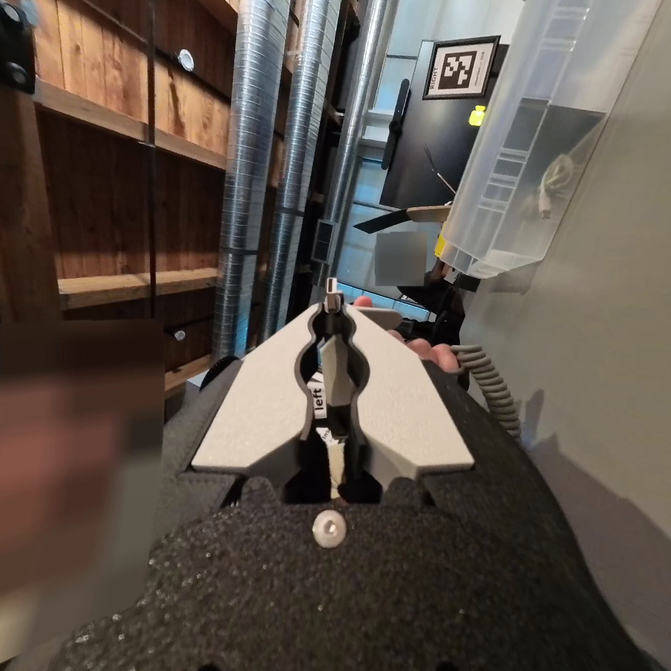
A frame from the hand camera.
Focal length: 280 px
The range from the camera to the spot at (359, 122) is 425.6 cm.
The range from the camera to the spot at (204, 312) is 367.2 cm.
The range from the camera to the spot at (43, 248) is 163.1 cm.
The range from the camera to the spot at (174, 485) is 6.0 cm.
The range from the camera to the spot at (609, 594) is 9.5 cm.
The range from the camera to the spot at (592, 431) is 13.1 cm.
